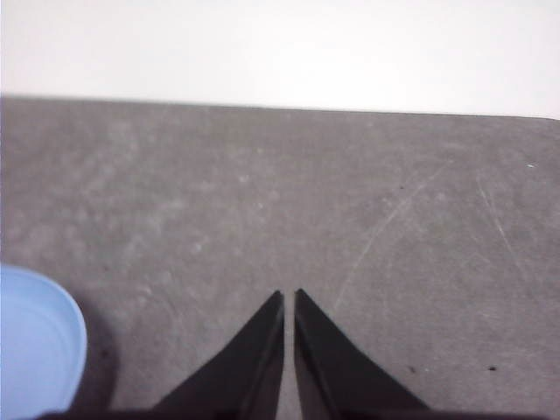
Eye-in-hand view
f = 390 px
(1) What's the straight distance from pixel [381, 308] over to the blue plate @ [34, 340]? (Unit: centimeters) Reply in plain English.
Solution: About 23.6 centimeters, straight-line.
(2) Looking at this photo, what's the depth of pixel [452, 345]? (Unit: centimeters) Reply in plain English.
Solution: Close to 27.2 centimeters.
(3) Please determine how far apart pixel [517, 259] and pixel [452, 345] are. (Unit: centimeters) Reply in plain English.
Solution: About 13.7 centimeters.
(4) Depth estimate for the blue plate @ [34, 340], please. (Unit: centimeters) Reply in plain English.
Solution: Its depth is about 25.0 centimeters.
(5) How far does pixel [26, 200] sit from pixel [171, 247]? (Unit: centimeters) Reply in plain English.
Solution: About 17.4 centimeters apart.
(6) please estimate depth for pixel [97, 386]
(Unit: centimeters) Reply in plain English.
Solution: Roughly 23.4 centimeters from the viewpoint.
